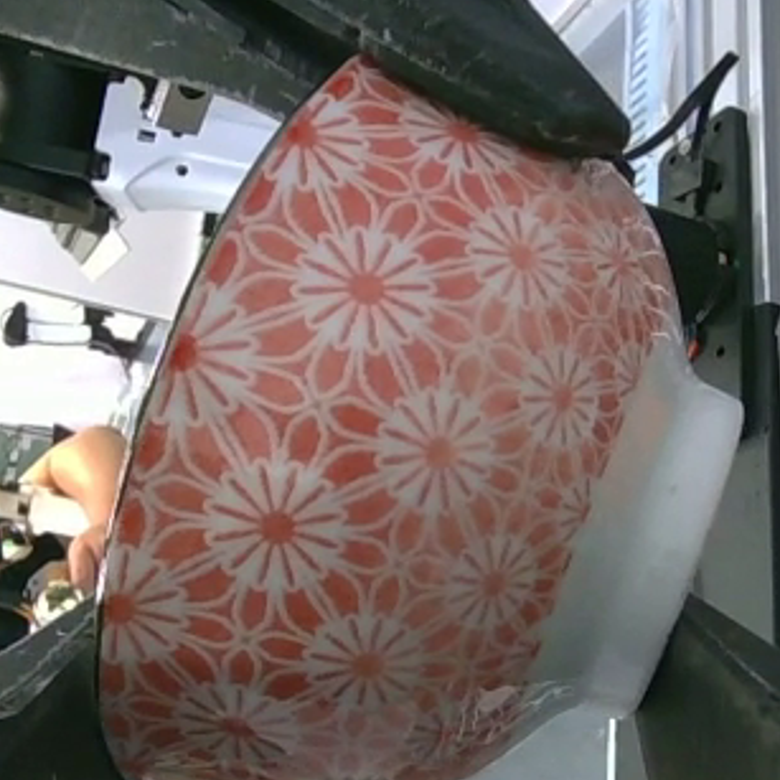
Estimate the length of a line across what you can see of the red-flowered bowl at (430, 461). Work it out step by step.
True size ≈ 6.4 cm
Opposite edges: (154, 386), (681, 594)
Size in the image = √((681 - 154)² + (594 - 386)²) = 567 px
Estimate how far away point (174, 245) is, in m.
2.460
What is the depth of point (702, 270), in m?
0.523
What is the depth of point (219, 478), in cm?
9.8
